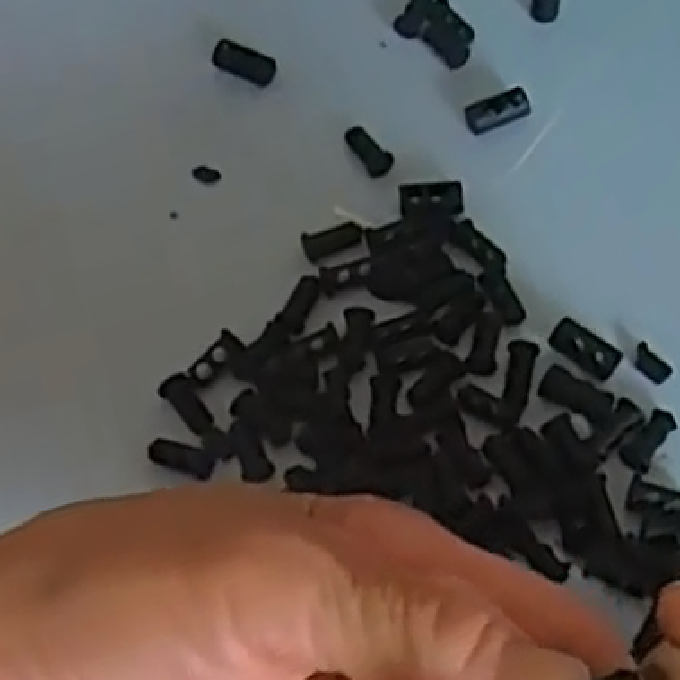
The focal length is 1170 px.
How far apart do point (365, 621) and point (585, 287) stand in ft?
0.490

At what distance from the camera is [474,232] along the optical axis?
315 mm

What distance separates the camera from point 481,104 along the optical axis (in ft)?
1.097

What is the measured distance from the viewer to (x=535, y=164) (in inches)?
12.94

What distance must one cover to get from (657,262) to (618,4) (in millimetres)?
94

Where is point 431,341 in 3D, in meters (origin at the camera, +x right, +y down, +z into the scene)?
(0.024, 0.000, 0.303)

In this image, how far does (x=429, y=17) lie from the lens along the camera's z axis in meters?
0.352

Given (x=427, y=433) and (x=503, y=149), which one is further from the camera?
(x=503, y=149)

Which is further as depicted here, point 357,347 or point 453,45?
point 453,45

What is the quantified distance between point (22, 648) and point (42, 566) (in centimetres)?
1.4

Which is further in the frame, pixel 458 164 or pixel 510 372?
pixel 458 164

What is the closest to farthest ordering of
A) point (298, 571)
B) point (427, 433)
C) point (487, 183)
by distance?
point (298, 571) → point (427, 433) → point (487, 183)

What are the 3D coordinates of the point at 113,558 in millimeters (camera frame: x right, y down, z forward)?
(-36, 35, 193)

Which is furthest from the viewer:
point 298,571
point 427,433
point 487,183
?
point 487,183

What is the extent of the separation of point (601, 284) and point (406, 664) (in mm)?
153

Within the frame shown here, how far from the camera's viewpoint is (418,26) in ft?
1.151

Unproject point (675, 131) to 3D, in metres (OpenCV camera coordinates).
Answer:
(0.097, -0.060, 0.328)

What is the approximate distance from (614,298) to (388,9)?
0.120 metres

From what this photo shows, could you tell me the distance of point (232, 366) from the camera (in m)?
0.307

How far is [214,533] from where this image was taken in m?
0.192

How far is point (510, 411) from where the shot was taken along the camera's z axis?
293mm

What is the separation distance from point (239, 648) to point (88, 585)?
0.087 feet

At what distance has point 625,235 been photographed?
12.42 inches
